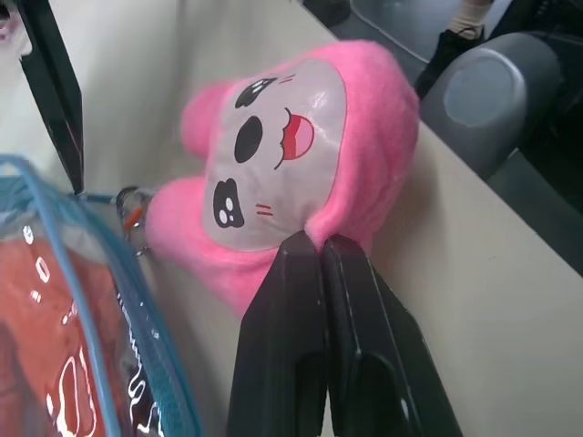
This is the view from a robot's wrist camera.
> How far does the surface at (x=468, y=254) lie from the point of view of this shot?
Estimated at 0.146 metres.
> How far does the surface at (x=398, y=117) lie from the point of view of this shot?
Estimated at 0.097 metres.
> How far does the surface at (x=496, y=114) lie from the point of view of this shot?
Estimated at 0.297 metres.
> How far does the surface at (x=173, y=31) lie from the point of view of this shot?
Estimated at 0.280 metres.
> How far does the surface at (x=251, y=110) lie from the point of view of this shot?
Estimated at 0.116 metres.
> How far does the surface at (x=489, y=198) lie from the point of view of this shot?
Estimated at 0.156 metres.
